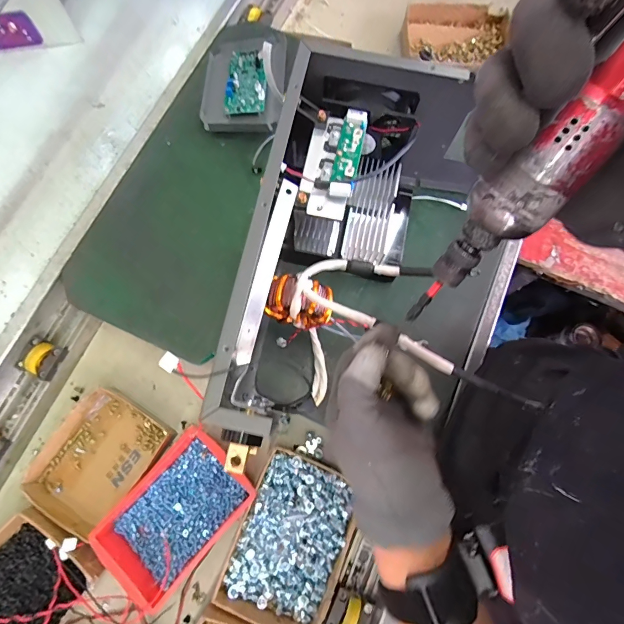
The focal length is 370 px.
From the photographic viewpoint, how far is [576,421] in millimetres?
220

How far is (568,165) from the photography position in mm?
151

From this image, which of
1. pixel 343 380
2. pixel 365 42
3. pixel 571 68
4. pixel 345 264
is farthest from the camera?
pixel 365 42

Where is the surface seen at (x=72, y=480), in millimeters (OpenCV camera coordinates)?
(-363, 256, 557)

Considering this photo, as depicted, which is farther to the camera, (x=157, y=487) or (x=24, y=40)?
(x=24, y=40)

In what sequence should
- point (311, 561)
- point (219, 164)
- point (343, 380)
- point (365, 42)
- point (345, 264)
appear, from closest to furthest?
1. point (343, 380)
2. point (345, 264)
3. point (311, 561)
4. point (219, 164)
5. point (365, 42)

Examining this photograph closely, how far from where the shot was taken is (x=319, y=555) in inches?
20.43

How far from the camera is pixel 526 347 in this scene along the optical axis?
1.363 feet

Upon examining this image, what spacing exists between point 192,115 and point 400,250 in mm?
420

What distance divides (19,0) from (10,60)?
0.317ft

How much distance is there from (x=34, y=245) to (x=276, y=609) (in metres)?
0.647

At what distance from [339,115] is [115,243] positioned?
0.378 metres

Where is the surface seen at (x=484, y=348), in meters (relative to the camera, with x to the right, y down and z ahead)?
(0.256, 0.055, 0.544)

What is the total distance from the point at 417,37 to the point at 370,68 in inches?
18.72

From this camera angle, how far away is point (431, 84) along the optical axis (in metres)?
0.427

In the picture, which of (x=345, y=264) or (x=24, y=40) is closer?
(x=345, y=264)

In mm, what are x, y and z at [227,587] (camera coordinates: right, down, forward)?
(-119, 388, 516)

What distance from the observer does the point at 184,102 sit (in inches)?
24.81

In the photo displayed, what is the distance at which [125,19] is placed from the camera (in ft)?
2.244

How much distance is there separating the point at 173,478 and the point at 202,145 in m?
0.530

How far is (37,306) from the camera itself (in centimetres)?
56.0

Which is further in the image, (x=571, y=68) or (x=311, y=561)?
(x=311, y=561)

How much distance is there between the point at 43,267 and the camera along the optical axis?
22.11 inches
